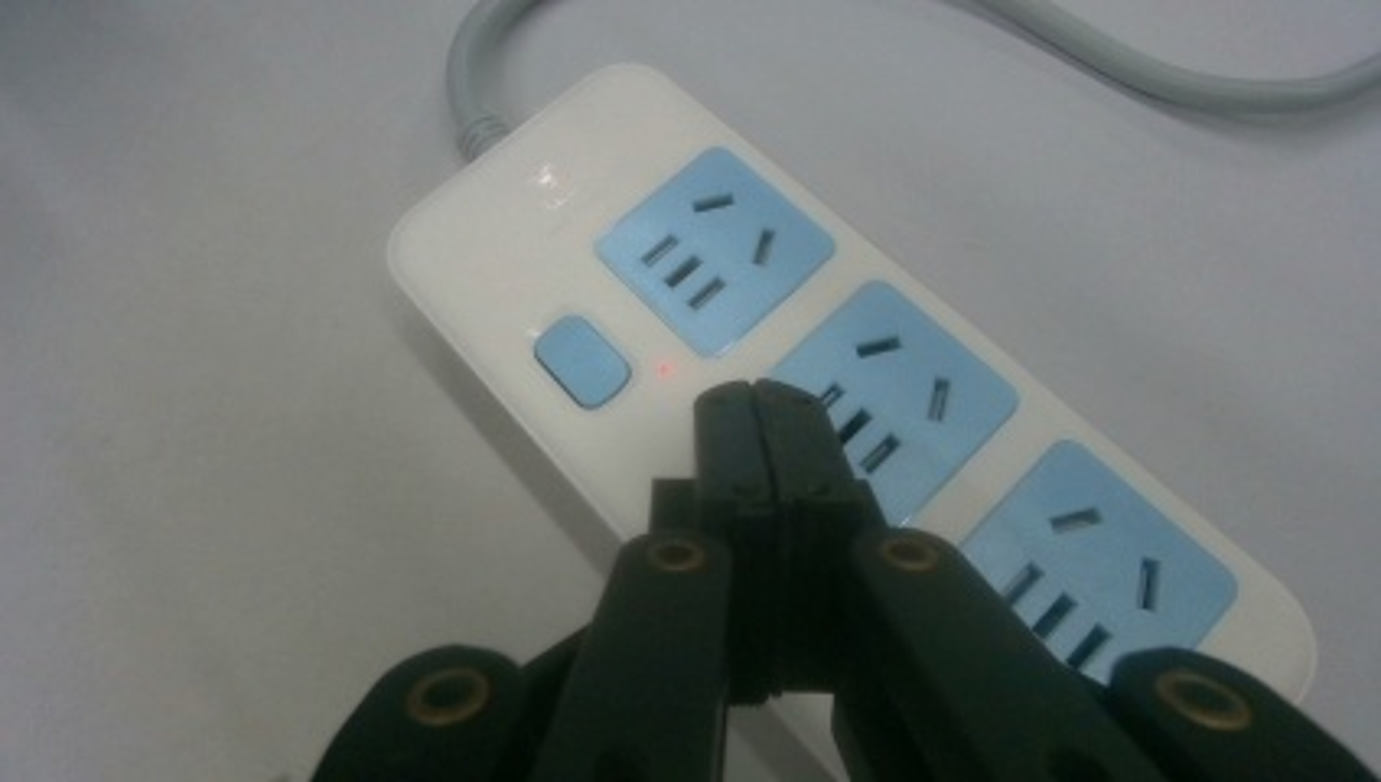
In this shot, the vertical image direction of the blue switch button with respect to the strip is down.
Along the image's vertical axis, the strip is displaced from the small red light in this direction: up.
